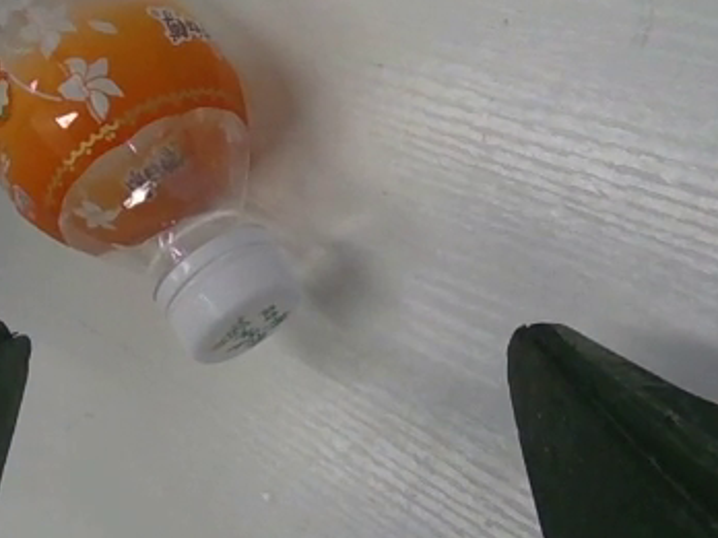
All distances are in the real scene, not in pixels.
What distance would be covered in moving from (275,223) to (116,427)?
8.3cm

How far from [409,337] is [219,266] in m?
0.05

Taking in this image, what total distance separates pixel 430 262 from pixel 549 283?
0.03 metres

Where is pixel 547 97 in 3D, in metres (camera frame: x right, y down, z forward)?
(0.042, -0.039, 0.203)

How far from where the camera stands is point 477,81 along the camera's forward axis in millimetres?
211

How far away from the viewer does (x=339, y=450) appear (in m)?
0.23

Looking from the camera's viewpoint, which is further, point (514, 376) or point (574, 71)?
point (574, 71)

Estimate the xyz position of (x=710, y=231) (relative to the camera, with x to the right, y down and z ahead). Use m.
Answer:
(0.071, -0.008, 0.188)

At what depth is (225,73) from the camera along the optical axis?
21.1 cm

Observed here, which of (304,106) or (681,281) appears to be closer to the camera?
(681,281)

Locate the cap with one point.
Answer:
(225,295)

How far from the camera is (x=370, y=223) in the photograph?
224 millimetres

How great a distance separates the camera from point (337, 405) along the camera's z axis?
22.9 centimetres

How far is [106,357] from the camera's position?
10.49 inches

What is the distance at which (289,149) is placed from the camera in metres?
0.24

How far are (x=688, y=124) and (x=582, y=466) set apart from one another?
0.10 m

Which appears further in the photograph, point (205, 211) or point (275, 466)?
point (275, 466)

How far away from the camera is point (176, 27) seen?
20.4cm
